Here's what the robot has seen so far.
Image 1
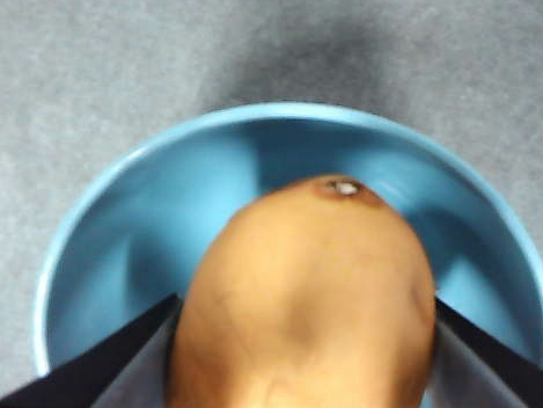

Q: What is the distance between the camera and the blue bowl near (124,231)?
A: 137 mm
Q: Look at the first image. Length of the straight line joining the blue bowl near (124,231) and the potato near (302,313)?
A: 66 mm
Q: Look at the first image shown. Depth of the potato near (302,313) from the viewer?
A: 89 mm
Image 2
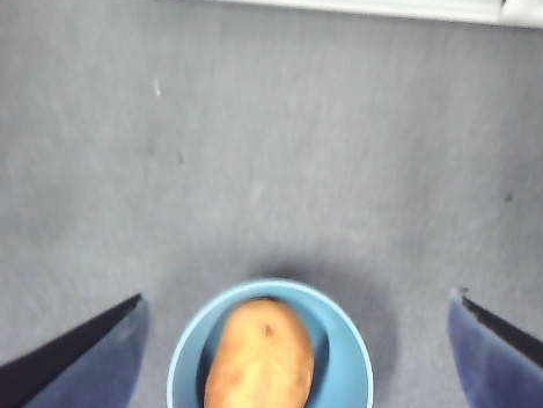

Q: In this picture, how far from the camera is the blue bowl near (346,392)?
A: 320 mm
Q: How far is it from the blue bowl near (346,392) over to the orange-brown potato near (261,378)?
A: 60 mm
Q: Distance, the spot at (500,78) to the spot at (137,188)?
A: 296 mm
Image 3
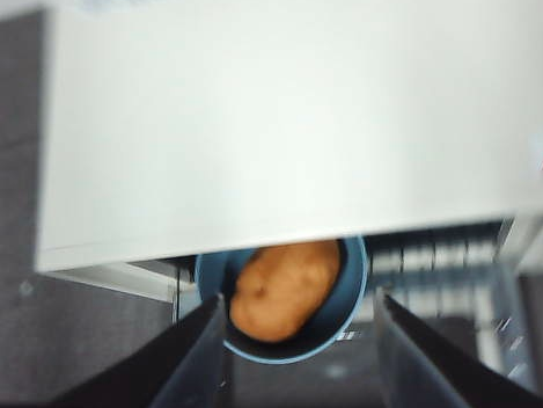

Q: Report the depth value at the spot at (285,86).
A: 311 mm
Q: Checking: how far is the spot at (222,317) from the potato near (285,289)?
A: 223 mm
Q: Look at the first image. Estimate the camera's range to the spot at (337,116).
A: 103 mm
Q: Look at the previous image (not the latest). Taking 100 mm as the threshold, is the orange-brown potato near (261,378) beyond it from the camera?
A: Yes
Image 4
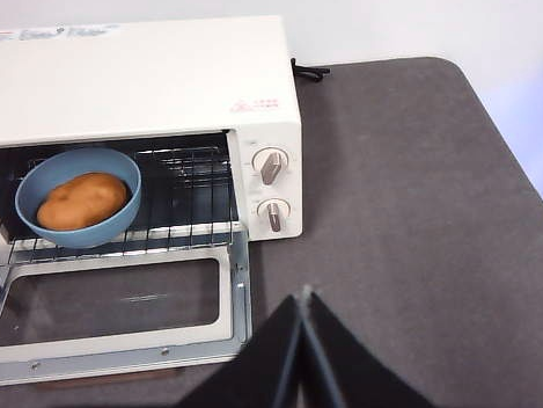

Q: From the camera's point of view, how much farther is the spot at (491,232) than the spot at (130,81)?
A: 110 mm
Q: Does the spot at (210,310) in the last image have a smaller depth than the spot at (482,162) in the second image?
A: No
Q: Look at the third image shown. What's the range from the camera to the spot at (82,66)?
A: 364 mm
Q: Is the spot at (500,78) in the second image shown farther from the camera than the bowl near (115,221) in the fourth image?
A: No
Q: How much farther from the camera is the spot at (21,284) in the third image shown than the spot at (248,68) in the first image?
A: 417 mm
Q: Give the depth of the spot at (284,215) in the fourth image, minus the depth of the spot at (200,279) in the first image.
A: 493 mm
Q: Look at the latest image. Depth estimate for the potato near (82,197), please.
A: 526 mm
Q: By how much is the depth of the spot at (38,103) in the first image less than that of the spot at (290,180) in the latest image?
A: 388 mm
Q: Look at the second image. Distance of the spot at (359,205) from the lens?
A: 387 mm
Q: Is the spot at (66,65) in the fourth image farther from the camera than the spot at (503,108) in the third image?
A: Yes
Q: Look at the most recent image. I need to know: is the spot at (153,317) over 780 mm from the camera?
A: No
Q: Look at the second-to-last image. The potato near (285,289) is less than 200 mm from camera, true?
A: No
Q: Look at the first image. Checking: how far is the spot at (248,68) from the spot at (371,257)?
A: 85 mm
